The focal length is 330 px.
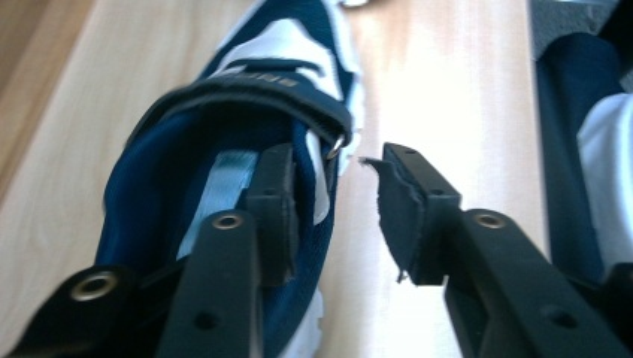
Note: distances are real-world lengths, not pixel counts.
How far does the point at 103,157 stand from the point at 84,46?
87 mm

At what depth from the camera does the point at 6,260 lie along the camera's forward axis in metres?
0.179

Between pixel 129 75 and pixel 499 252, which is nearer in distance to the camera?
pixel 499 252

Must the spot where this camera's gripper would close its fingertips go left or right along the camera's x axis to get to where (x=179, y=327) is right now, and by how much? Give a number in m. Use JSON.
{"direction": "left", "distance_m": 0.031}

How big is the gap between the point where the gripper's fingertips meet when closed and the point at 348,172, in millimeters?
82

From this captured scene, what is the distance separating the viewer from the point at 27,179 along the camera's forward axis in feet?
0.635

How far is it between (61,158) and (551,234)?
32.5cm

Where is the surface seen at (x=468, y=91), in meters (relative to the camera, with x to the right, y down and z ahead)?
(0.097, -0.056, 0.207)

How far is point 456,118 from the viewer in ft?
0.662

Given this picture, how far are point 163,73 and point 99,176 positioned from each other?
0.078m

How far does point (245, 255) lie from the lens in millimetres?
65

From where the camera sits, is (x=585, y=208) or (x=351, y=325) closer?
(x=351, y=325)

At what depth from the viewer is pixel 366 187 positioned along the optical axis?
0.190 metres

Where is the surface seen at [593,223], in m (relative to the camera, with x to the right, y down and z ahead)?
(0.190, 0.030, 0.220)

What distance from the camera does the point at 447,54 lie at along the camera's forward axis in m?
0.216

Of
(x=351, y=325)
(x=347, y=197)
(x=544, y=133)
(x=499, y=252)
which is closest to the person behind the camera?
(x=499, y=252)

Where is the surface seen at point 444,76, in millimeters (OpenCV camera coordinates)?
(83, -67, 211)

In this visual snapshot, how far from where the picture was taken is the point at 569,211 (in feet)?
0.740

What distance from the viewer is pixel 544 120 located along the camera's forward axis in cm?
26.2

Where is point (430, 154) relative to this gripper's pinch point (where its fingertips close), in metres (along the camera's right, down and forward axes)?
(0.059, -0.017, 0.084)

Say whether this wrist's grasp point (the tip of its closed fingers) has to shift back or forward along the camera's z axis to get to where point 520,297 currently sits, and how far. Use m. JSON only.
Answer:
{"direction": "back", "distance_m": 0.057}

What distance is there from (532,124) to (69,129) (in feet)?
0.952

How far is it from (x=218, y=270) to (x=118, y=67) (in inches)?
8.47

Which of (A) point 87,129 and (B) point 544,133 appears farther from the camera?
(B) point 544,133

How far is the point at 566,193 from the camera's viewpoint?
9.11 inches

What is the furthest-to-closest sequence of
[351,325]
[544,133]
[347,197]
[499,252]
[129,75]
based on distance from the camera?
[544,133], [129,75], [347,197], [351,325], [499,252]

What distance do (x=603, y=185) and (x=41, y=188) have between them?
1.194 feet
